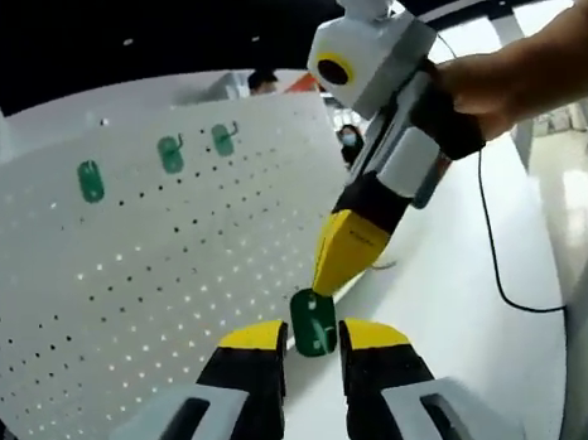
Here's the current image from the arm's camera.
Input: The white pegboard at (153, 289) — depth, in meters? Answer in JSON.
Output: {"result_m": 0.264}
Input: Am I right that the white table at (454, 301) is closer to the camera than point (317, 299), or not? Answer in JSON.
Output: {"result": false}
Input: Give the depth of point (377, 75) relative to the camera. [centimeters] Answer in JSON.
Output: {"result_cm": 13.5}
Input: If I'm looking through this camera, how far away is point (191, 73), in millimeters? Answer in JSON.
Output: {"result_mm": 2801}
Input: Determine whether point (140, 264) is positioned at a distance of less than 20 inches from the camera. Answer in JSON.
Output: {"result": true}
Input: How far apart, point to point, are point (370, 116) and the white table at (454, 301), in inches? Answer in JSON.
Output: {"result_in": 11.6}
